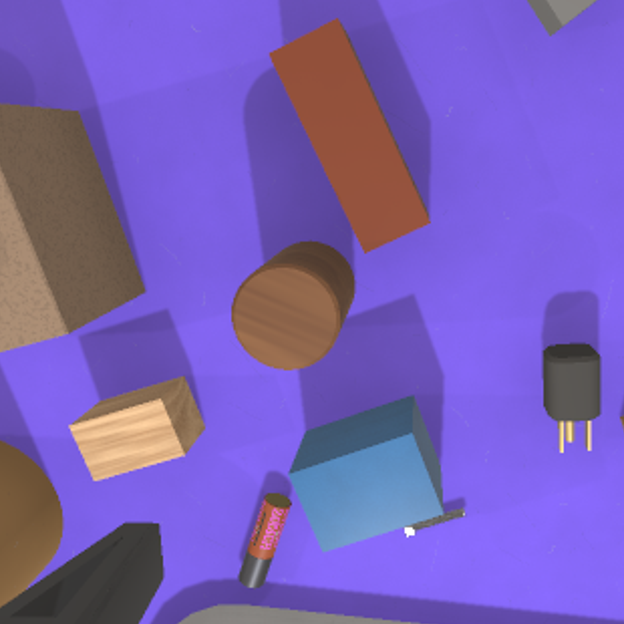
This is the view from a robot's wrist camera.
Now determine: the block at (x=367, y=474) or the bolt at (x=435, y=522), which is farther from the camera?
bolt

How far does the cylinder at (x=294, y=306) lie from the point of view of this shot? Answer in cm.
28

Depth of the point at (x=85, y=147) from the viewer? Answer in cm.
35

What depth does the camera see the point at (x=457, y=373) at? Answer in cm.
35

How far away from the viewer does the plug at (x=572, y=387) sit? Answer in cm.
32

